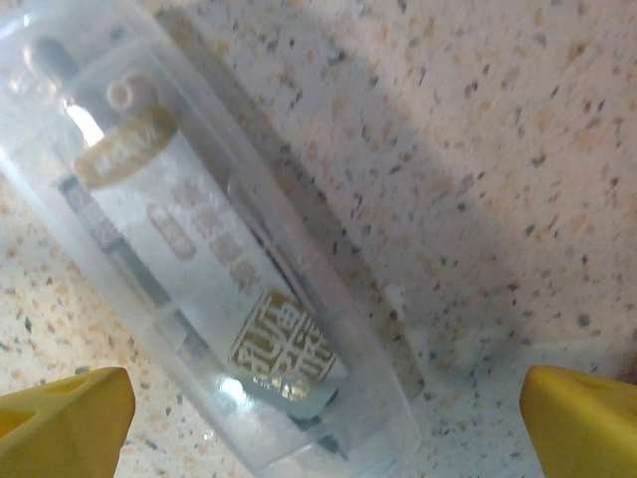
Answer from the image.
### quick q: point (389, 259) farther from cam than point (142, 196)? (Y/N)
Y

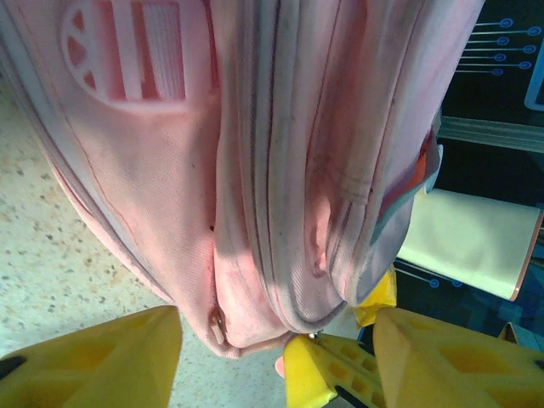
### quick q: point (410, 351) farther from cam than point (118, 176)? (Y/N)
N

